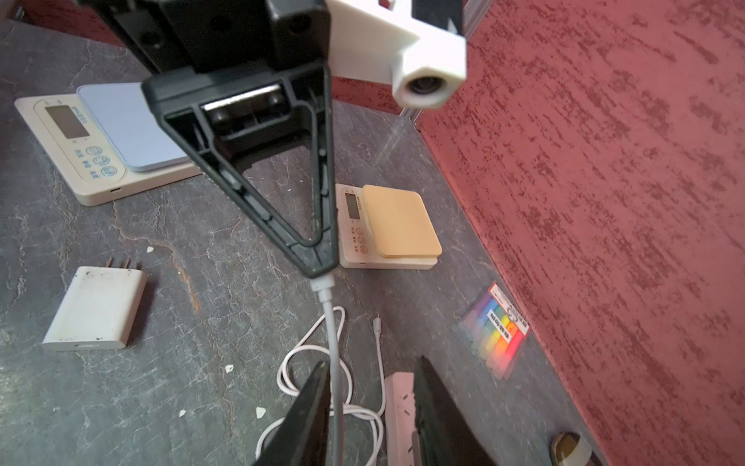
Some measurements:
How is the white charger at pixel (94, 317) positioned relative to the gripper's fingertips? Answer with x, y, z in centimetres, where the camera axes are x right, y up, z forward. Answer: [-22.0, -1.6, 11.4]
